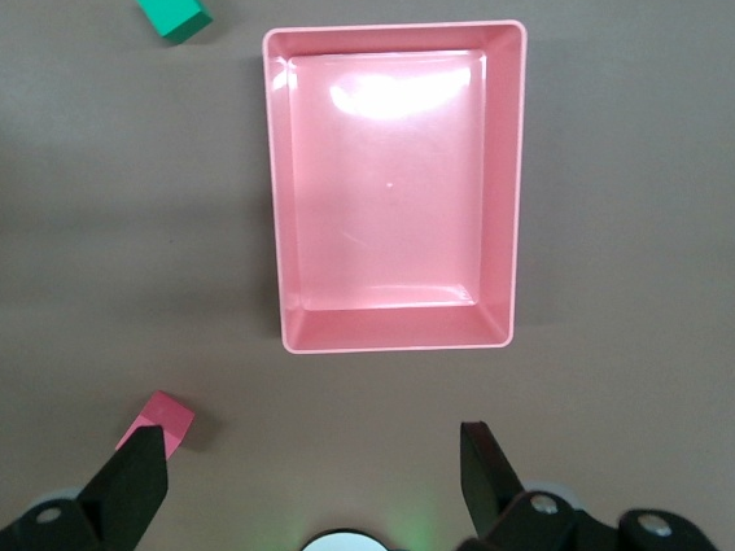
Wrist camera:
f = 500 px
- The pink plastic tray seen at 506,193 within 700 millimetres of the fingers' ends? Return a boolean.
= True
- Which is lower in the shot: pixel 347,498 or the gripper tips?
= Pixel 347,498
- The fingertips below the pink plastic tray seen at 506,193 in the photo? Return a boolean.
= True
